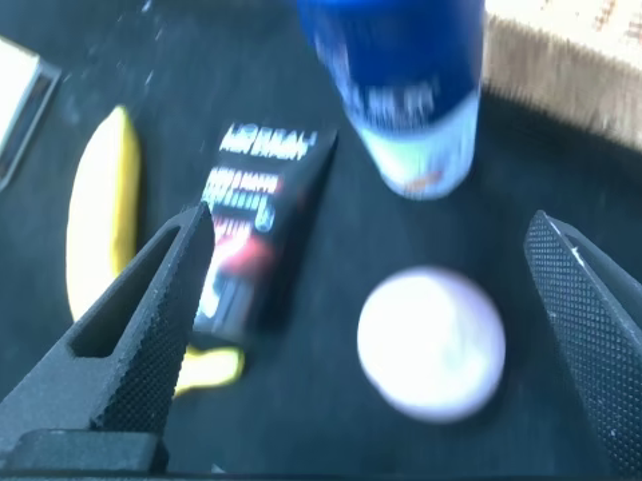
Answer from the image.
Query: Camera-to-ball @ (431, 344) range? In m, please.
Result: 0.185 m
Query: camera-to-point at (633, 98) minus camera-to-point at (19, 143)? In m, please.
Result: -0.149 m
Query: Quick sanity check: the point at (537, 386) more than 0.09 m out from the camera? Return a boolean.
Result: True
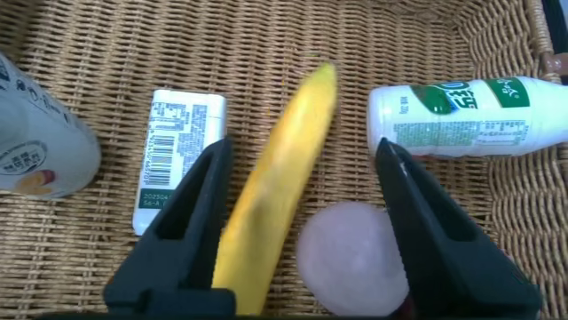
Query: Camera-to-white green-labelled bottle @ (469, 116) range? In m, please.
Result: 0.175 m
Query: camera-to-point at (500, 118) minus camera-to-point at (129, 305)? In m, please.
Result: 0.108 m
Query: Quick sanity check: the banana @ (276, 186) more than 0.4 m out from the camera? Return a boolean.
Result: False
